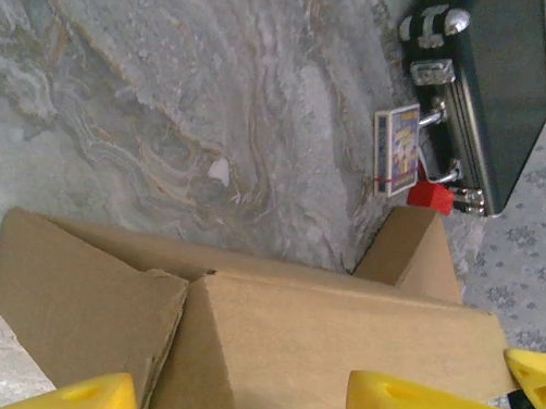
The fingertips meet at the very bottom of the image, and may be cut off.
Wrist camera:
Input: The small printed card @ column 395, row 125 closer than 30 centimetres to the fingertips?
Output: no
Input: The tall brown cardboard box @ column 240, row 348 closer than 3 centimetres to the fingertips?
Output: yes
